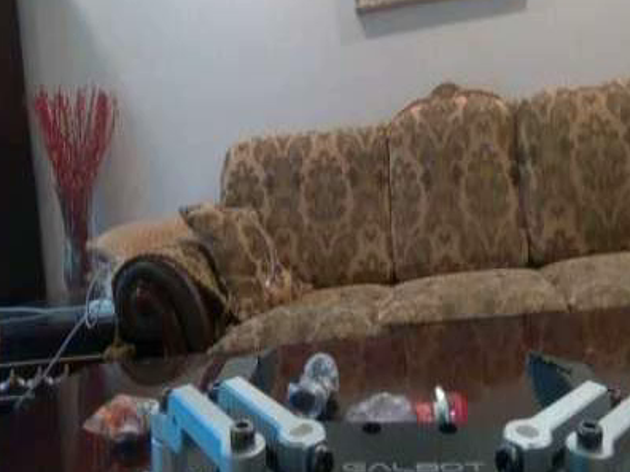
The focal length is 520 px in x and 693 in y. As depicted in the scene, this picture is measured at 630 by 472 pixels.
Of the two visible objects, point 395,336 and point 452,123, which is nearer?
point 395,336

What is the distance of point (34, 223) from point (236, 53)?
1.258 metres

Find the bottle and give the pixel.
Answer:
(406, 406)

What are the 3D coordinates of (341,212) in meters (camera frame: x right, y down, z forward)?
(0.111, -0.077, 2.109)

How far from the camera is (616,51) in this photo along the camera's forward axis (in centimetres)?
208.8

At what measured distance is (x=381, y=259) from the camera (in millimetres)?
2038

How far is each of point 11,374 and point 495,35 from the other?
7.102ft

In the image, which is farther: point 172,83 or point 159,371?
point 172,83

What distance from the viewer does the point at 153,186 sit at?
269.1cm

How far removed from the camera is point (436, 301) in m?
1.518

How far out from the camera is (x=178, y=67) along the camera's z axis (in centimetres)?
262.5

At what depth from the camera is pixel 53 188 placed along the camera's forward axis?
2.840 m

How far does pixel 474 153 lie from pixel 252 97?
1.116 meters

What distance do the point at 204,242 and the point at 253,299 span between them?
0.237m

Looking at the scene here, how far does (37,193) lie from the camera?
285.5 centimetres

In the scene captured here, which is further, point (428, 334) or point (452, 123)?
point (452, 123)

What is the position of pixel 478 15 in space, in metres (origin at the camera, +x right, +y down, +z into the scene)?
(0.740, -0.755, 2.239)

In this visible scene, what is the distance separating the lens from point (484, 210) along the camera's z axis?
6.408 ft
